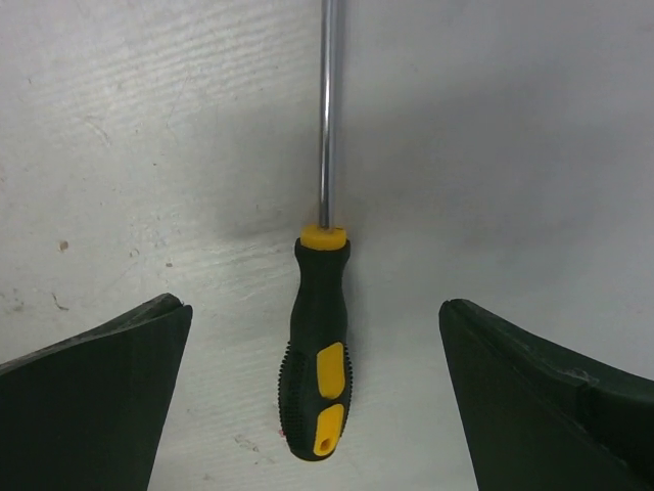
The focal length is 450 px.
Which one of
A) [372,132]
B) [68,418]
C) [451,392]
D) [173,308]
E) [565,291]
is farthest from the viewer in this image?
[451,392]

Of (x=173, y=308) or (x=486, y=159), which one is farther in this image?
(x=486, y=159)

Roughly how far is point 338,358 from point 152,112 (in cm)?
11.1

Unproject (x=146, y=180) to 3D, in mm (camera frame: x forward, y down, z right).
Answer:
(162, -24, -66)

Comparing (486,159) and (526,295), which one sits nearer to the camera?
(486,159)

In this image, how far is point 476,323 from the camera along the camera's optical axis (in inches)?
4.55

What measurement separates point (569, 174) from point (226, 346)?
15.2cm

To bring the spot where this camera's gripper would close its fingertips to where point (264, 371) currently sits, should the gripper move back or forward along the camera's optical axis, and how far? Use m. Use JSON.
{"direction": "forward", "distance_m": 0.050}

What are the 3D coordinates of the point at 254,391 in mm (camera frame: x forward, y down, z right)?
(204, 67, -33)

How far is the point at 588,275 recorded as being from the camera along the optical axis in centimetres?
17.7

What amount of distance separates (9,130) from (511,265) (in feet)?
0.63

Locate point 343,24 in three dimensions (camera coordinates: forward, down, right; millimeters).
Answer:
(139, -70, 5)

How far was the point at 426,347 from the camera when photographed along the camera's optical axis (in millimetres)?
193

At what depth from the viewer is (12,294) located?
18.3 centimetres

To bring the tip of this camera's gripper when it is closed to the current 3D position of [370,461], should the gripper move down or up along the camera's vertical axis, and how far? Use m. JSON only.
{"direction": "down", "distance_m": 0.091}

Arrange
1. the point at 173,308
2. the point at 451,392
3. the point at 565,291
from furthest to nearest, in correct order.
the point at 451,392 → the point at 565,291 → the point at 173,308

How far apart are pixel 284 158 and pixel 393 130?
0.04m

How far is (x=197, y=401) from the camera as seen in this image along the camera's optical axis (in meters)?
0.21

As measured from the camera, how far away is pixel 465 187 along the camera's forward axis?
162 mm

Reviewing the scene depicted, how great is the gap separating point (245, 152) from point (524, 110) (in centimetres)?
9.7

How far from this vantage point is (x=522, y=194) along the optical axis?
0.16m

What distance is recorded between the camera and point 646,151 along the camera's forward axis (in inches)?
6.14

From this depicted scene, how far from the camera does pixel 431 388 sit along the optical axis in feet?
0.66

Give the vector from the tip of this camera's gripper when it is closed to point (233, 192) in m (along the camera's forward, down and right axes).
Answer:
(0.014, -0.037, -0.029)

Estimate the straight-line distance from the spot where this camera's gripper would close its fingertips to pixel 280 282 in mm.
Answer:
33

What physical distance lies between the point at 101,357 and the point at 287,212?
91 mm

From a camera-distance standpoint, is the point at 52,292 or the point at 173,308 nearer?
the point at 173,308
